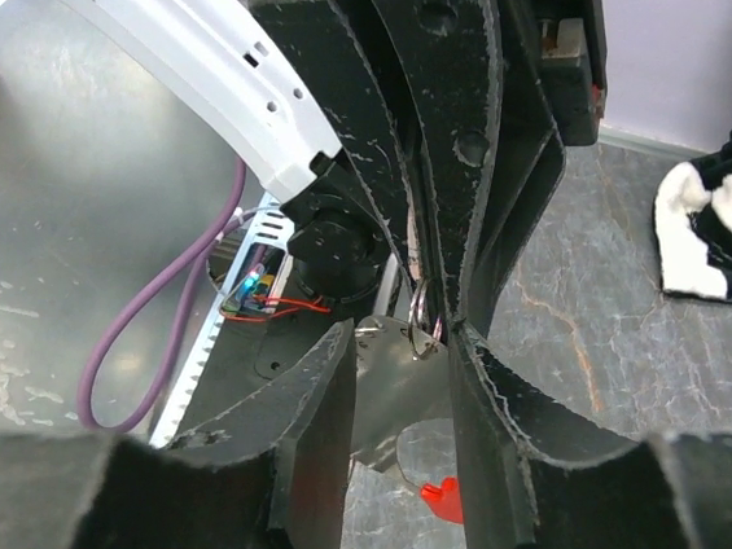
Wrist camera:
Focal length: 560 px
distance camera to the point at (58, 21): 59 cm
camera-to-point at (513, 114) distance: 15 cm
spatial distance the point at (454, 308) to the point at (360, 289): 26 cm
the point at (454, 308) observed depth: 15 cm
foreground pick, the point at (152, 106) vs the point at (695, 293): The point at (695, 293)
